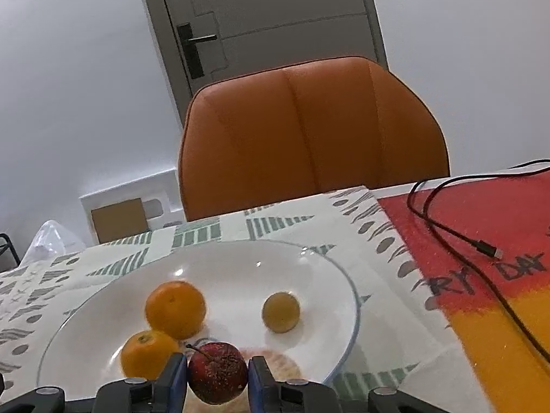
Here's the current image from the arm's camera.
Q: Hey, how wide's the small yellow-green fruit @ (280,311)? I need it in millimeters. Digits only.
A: 26
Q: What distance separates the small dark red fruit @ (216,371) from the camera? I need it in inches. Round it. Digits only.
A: 5
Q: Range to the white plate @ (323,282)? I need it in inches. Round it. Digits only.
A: 10
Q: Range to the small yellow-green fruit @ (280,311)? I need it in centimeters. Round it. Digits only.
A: 26
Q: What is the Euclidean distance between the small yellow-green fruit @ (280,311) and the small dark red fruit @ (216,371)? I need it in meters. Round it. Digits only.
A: 0.14
